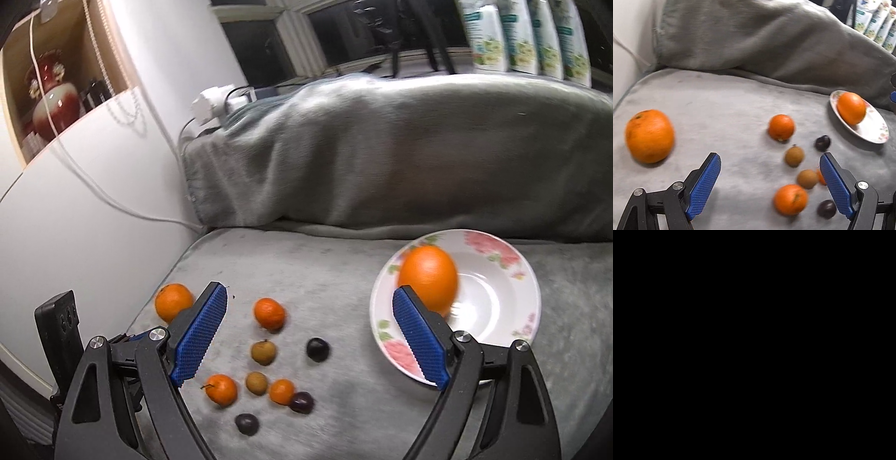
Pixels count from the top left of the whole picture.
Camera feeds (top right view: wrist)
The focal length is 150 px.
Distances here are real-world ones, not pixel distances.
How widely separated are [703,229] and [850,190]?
14.5 cm

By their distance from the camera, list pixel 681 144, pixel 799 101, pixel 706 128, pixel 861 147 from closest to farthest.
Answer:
1. pixel 681 144
2. pixel 706 128
3. pixel 861 147
4. pixel 799 101

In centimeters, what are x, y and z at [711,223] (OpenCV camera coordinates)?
(-4.9, 11.5, 12.7)

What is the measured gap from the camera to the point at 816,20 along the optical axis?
0.859 feet

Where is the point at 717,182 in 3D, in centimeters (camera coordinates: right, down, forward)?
(-4.6, 8.0, 16.7)

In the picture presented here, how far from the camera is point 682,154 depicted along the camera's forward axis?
7.19 inches

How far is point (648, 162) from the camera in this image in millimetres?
150

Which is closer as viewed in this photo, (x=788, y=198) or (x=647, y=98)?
(x=788, y=198)

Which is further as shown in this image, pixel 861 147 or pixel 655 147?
pixel 861 147

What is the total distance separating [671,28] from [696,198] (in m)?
0.328

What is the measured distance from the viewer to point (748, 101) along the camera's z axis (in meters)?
0.290

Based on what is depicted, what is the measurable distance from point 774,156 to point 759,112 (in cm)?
9.1

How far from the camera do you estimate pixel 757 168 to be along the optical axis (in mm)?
193

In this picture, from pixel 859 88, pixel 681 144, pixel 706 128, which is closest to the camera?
pixel 681 144

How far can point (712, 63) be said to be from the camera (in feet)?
1.049

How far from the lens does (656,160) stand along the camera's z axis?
15.6 centimetres

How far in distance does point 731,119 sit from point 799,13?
253mm

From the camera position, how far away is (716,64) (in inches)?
12.65

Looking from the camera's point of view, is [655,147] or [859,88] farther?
[859,88]

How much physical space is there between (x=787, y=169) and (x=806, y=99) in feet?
0.639

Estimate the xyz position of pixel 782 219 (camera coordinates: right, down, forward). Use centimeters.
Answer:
(2.9, 12.0, 14.4)

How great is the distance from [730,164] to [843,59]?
343mm

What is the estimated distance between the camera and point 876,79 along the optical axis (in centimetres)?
34.3
